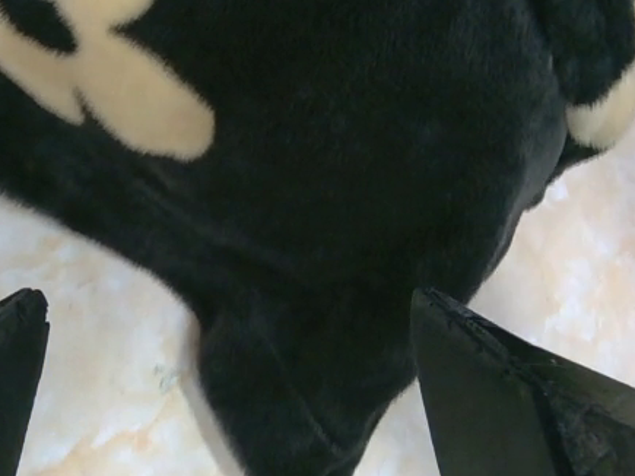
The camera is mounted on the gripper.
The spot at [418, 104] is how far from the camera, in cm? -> Roughly 16.2 centimeters.
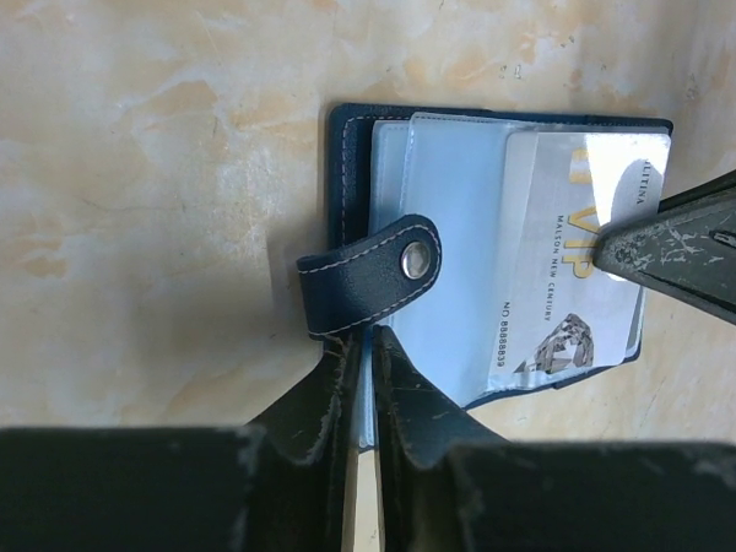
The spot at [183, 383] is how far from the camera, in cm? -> Roughly 13.0 centimeters.
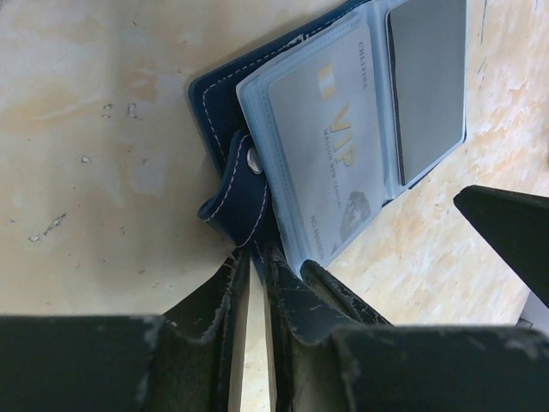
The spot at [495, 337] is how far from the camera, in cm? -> Roughly 3.4 centimeters.
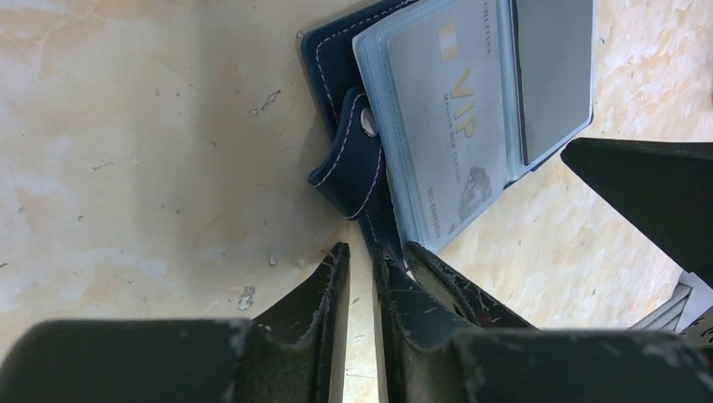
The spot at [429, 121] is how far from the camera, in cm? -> Roughly 13.8 centimeters.
